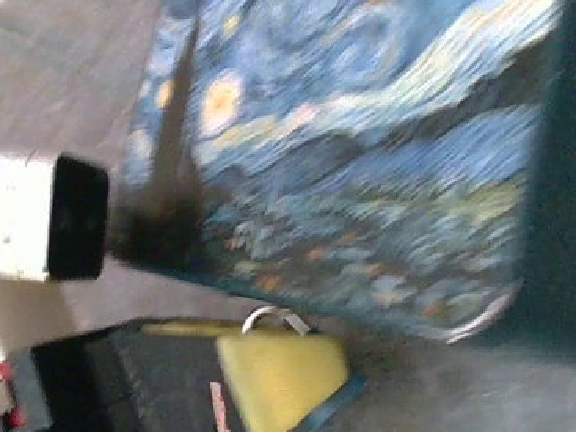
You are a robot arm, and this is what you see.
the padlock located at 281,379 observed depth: 0.176 meters.
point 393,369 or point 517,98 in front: Point 517,98.
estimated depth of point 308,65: 0.181 meters.
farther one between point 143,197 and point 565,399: Point 143,197.
